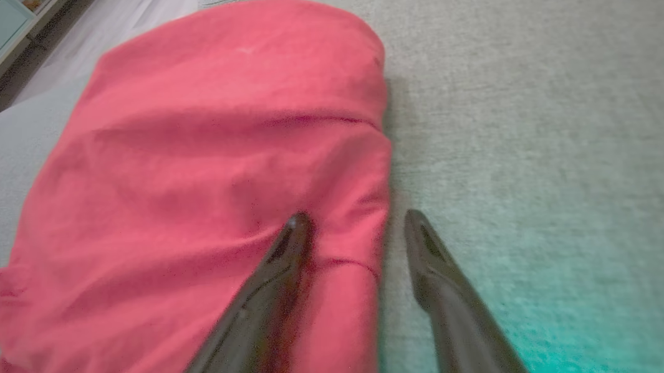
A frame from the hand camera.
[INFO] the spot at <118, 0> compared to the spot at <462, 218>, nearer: the spot at <462, 218>
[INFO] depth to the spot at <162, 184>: 0.105 m
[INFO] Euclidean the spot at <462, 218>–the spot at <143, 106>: 0.115 m
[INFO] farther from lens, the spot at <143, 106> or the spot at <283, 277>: the spot at <143, 106>
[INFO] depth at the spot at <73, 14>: 2.150 m
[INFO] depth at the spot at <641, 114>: 0.091 m
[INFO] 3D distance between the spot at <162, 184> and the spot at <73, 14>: 2.902 m
